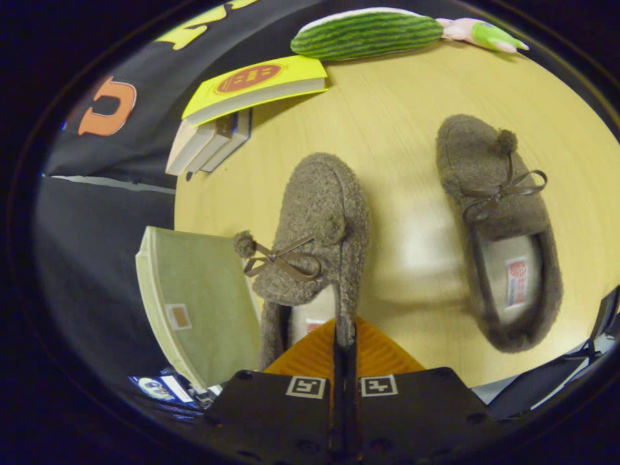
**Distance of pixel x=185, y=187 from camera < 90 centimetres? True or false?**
true

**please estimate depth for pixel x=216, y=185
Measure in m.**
Estimated at 0.461 metres.

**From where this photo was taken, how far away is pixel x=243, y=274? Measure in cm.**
32.7 centimetres, roughly.

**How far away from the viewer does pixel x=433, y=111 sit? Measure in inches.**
Roughly 7.3 inches from the viewpoint.

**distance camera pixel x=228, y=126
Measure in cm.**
I'd say 36.4 centimetres.

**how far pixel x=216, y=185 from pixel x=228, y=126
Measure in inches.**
Roughly 6.5 inches.

